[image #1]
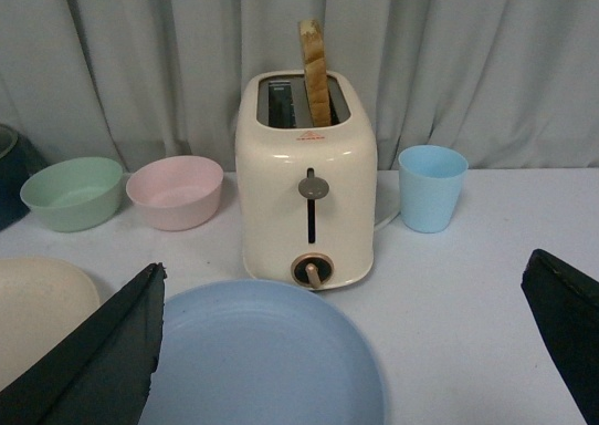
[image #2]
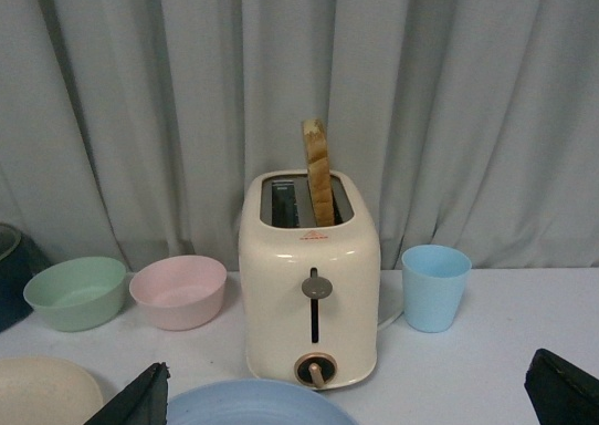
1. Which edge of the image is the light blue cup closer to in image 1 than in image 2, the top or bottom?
top
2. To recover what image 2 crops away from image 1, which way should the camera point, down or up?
down
